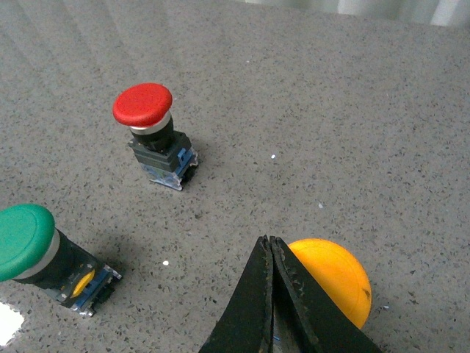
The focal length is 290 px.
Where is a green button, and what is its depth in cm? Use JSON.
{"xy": [26, 224], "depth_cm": 13.9}
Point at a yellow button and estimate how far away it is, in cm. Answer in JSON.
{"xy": [341, 276], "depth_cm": 11.1}
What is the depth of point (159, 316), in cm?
18.3
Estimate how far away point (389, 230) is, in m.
0.202
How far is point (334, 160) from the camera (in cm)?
24.1
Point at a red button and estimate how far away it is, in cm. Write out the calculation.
Pixel: (144, 103)
Edges: (114, 105), (170, 105)
Size in the image = 170 - 114 = 56 px
Actual size ~ 3.8 cm
Distance from the camera = focal length * actual size / size in the image = 290 * 3.8 / 56 = 19.7 cm
